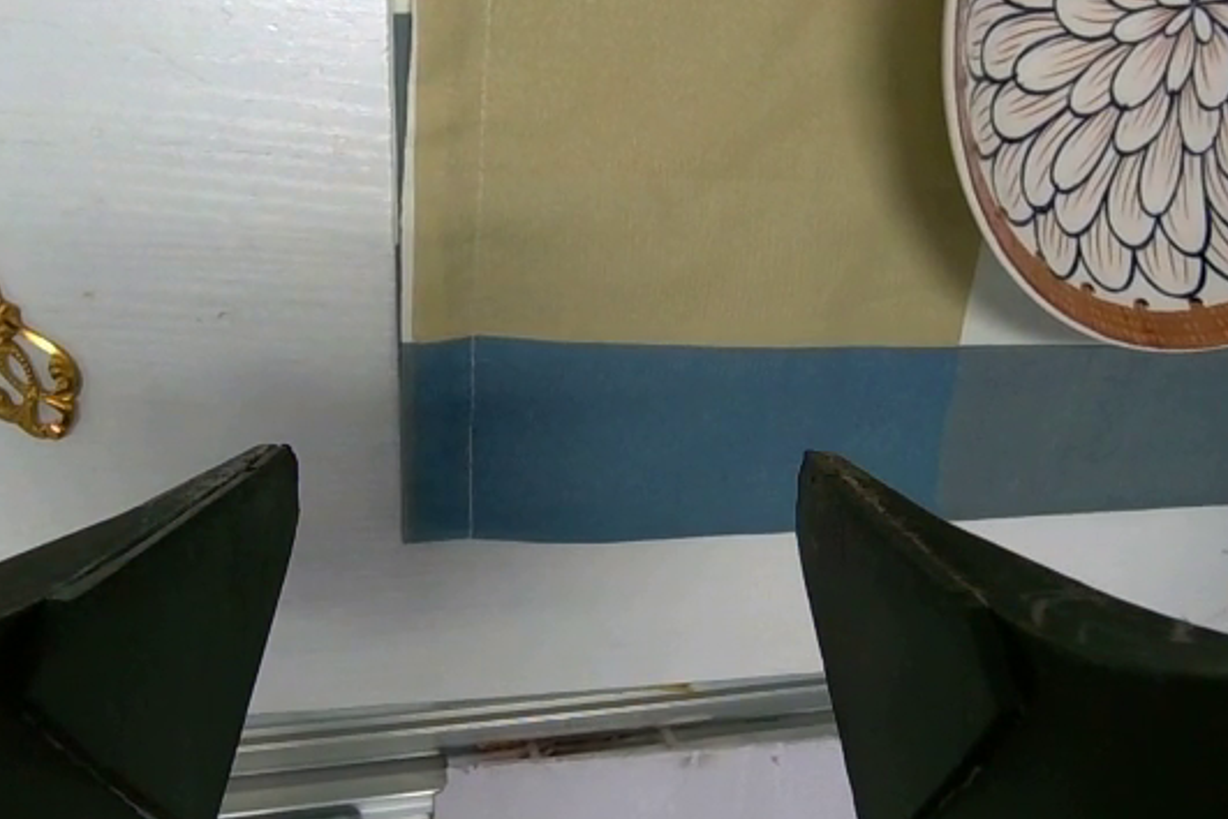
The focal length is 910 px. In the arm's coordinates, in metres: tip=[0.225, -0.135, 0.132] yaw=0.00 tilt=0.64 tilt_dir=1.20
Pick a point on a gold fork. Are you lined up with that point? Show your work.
Gold fork: pixel (33, 403)
Where the gripper would land if lowered vertically: (451, 308)
Error right in the image ≈ -0.114 m
Error up in the image ≈ -0.021 m
Image right, in the arm's axes = (cos(yaw), sin(yaw)) = (cos(0.00), sin(0.00)) = (1.000, 0.000)
Image up, in the arm's axes = (-sin(yaw), cos(yaw)) = (0.000, 1.000)
Move = error right · image right + error up · image up = -0.114 · (1.000, 0.000) + (-0.021) · (0.000, 1.000) = (-0.114, -0.021) m
Target = tip + move = (0.225, -0.135) + (-0.114, -0.021) = (0.111, -0.156) m
Distance to move = √((-0.114)² + (-0.021)²) = 0.116 m
Lined up (within 0.02 m)? 0.116 ≥ 0.02, so no
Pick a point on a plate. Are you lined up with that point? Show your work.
Plate: pixel (1138, 52)
Where the gripper would land if lowered vertically: (451, 308)
Error right in the image ≈ 0.210 m
Error up in the image ≈ 0.071 m
Image right, in the arm's axes = (cos(yaw), sin(yaw)) = (cos(0.00), sin(0.00)) = (1.000, 0.000)
Image up, in the arm's axes = (-sin(yaw), cos(yaw)) = (0.000, 1.000)
Move = error right · image right + error up · image up = 0.210 · (1.000, 0.000) + 0.071 · (0.000, 1.000) = (0.210, 0.071) m
Target = tip + move = (0.225, -0.135) + (0.210, 0.071) = (0.435, -0.064) m
Distance to move = √(0.210² + 0.071²) = 0.222 m
Lined up (within 0.02 m)? 0.222 ≥ 0.02, so no
